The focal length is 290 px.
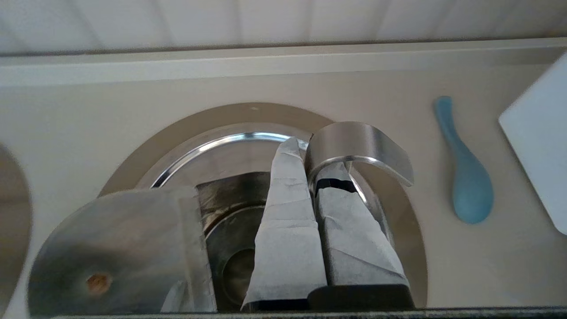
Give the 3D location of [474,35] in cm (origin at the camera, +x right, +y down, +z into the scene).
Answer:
(24.2, -15.8, 36.0)

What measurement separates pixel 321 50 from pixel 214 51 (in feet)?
0.411

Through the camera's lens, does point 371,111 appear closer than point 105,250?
No

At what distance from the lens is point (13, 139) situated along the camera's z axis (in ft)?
0.951

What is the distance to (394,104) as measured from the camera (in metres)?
0.343

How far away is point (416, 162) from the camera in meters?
0.313

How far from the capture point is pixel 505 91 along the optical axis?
357 millimetres

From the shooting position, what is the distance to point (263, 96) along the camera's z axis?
0.333m

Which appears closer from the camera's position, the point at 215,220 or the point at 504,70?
the point at 215,220

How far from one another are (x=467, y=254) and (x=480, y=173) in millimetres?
81

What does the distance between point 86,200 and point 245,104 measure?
184mm

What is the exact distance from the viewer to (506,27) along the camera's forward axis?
1.168ft

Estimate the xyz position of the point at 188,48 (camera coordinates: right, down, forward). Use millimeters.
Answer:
(-113, -129, 331)

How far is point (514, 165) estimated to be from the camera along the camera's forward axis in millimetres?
316

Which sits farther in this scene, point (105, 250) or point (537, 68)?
point (537, 68)

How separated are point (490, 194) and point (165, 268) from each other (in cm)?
31.6

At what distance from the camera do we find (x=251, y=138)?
30.0cm

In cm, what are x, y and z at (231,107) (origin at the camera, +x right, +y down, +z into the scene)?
(-5.9, -5.8, 31.7)

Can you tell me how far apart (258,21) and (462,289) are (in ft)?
1.094

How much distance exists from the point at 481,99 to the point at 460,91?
0.027 metres

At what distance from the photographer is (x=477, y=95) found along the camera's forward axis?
0.353 meters
